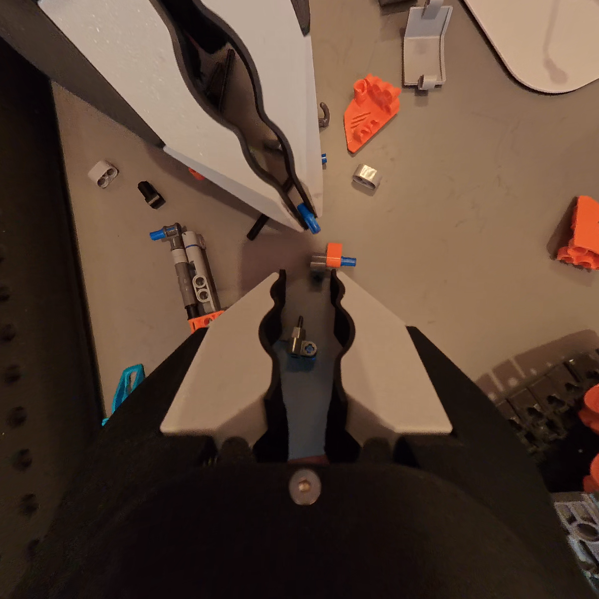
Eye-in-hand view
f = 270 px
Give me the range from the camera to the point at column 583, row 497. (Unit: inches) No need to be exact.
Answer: Approximately 3 in.
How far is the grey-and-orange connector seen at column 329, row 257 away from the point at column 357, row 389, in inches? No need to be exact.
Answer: Approximately 4 in.
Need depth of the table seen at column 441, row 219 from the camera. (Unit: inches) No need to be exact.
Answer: Approximately 6 in.
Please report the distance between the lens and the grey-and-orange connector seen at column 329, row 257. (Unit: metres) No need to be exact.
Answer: Approximately 0.15 m.
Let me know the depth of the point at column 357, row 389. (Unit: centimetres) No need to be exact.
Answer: Approximately 7 cm.
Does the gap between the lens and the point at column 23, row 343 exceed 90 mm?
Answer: Yes.
